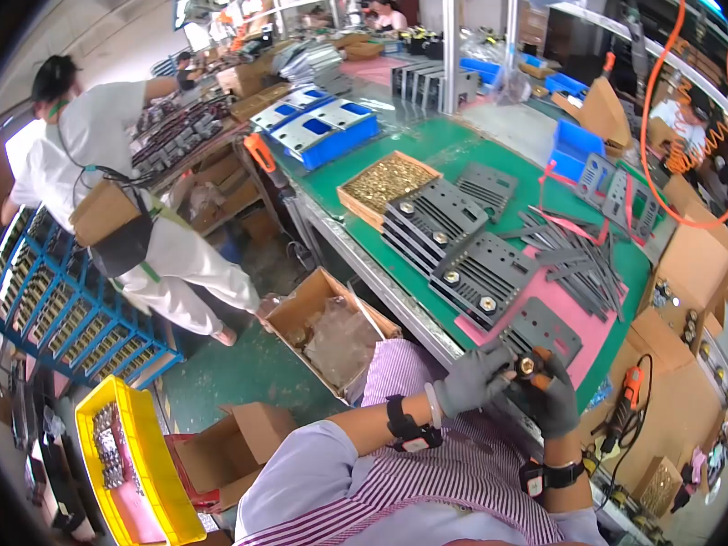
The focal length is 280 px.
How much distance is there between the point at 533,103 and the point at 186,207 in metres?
1.858

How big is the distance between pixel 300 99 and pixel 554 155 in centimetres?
97.1

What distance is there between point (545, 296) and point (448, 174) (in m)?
0.412

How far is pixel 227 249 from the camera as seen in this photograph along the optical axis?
1583 mm

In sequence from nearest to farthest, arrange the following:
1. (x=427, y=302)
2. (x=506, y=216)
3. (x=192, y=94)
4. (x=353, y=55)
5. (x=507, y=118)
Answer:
(x=427, y=302) < (x=506, y=216) < (x=507, y=118) < (x=353, y=55) < (x=192, y=94)

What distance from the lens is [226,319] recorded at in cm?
135.0

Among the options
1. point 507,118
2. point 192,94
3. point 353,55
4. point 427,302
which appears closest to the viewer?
point 427,302

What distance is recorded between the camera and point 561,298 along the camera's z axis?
47.6 cm

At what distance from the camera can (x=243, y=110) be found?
1154mm

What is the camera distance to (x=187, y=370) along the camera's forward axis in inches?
50.71

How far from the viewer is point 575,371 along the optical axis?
0.397 metres

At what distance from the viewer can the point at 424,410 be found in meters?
0.331

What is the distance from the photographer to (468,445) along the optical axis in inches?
15.73

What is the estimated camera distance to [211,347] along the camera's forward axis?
135.6 cm

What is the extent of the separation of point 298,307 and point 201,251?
0.481 m

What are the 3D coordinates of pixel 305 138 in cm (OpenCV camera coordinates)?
(-18.2, -40.7, 76.8)

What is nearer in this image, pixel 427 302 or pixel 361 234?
pixel 427 302

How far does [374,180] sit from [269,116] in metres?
0.600

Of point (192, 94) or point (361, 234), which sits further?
point (192, 94)

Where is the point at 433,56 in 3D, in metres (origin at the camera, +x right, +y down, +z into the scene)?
(0.429, -1.406, 1.371)

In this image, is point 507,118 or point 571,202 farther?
point 507,118

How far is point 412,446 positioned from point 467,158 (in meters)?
0.749

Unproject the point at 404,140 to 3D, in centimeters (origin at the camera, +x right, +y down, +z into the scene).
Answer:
(15.1, -51.0, 98.6)
